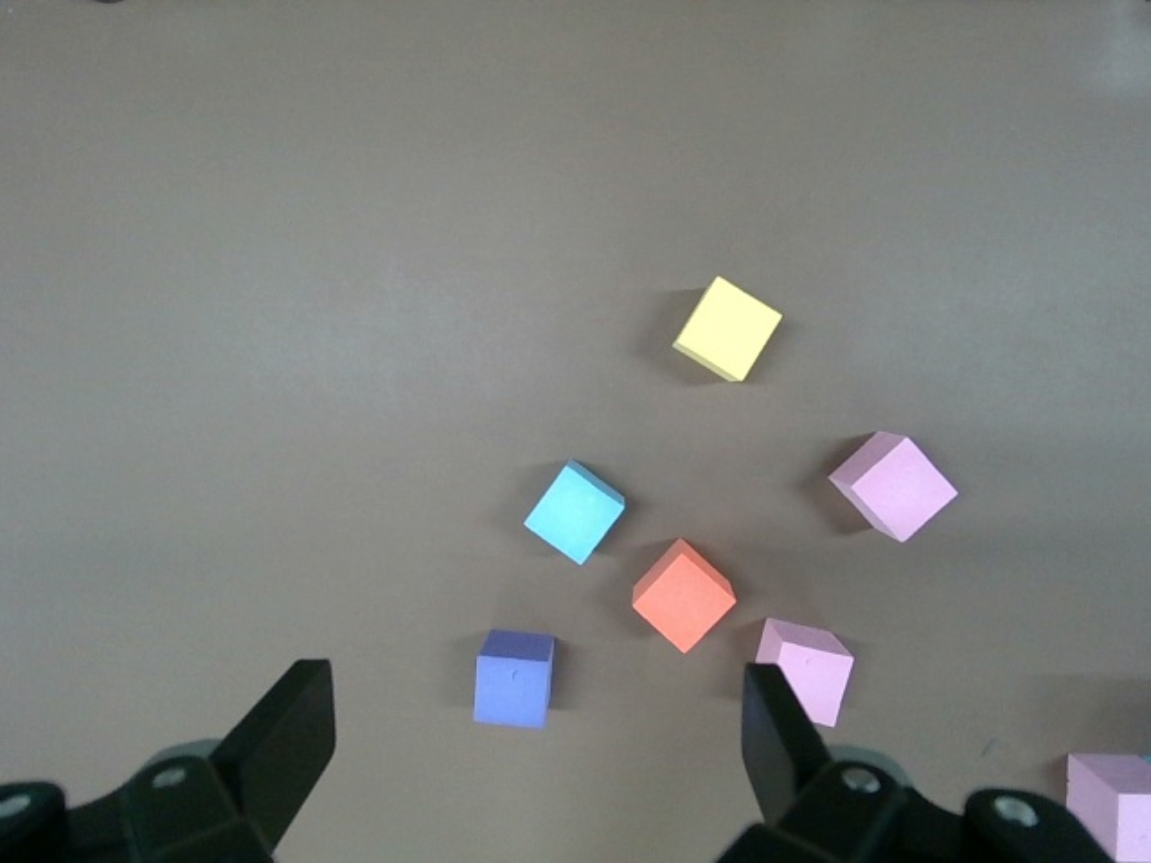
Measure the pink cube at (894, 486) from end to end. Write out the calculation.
Actual size ≈ 7.7 cm
Opposite edges: (860, 449), (926, 521)
Size in the image = √((926 − 860)² + (521 − 449)²) = 98 px
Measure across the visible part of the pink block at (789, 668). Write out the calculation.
Actual size ≈ 7.5 cm
Opposite edges: (756, 659), (846, 684)
Size in the image = √((846 − 756)² + (684 − 659)²) = 93 px
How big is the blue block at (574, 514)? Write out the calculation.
Actual size ≈ 6.7 cm
Opposite edges: (552, 545), (599, 480)
Size in the image = √((599 − 552)² + (545 − 480)²) = 80 px
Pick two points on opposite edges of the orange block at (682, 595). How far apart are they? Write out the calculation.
Actual size ≈ 6.7 cm
Opposite edges: (652, 568), (713, 624)
Size in the image = √((713 − 652)² + (624 − 568)²) = 83 px
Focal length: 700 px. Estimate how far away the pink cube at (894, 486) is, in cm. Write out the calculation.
Depth = focal length × actual size / size in the image = 700 × 7.7 / 98 = 55.0 cm
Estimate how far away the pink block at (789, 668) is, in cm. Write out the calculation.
Depth = focal length × actual size / size in the image = 700 × 7.5 / 93 = 56.5 cm
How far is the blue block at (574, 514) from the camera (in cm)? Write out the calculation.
Depth = focal length × actual size / size in the image = 700 × 6.7 / 80 = 58.6 cm
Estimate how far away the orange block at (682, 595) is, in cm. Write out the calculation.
Depth = focal length × actual size / size in the image = 700 × 6.7 / 83 = 56.5 cm
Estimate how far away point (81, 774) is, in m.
0.676
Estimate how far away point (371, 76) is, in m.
0.606
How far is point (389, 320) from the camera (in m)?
0.624
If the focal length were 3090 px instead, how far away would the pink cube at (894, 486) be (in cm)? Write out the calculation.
Depth = focal length × actual size / size in the image = 3090 × 7.7 / 98 = 242.8 cm
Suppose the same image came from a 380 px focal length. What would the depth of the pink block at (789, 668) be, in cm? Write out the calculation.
Depth = focal length × actual size / size in the image = 380 × 7.5 / 93 = 30.6 cm
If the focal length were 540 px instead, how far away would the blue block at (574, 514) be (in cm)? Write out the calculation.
Depth = focal length × actual size / size in the image = 540 × 6.7 / 80 = 45.2 cm
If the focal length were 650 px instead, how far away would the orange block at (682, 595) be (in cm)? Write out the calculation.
Depth = focal length × actual size / size in the image = 650 × 6.7 / 83 = 52.5 cm
